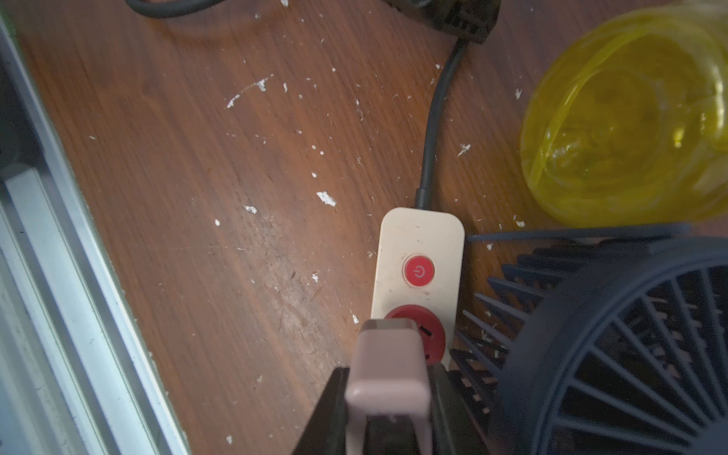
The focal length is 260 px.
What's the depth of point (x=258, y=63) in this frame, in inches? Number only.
7
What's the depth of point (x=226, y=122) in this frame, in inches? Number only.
7
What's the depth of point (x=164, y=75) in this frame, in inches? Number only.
7
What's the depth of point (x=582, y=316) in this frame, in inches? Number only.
3
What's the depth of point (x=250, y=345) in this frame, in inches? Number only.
7
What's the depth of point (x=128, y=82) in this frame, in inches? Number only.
7
